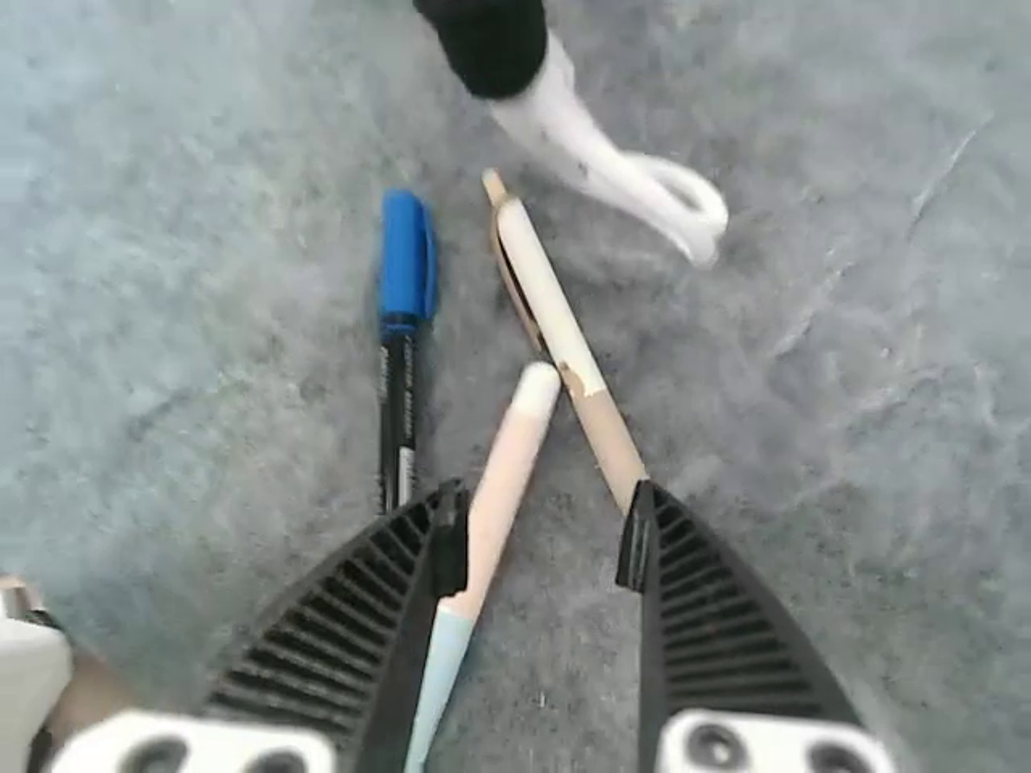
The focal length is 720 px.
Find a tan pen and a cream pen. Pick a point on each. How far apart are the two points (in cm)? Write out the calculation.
Tan pen: pixel (527, 272), depth ~ 21.5 cm
Cream pen: pixel (524, 425), depth ~ 20.8 cm
Offset across the image ~ 4.5 cm
Depth offset = 21.5 - 20.8 = 0.7 cm
Total distance = sqrt(offset across the image**2 + depth offset**2) = sqrt(4.5**2 + 0.7**2) = 4.6 cm
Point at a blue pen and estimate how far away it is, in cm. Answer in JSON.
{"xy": [406, 272], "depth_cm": 22.1}
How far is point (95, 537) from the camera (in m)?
0.221
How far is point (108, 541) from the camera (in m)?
0.220
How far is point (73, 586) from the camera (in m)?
0.218
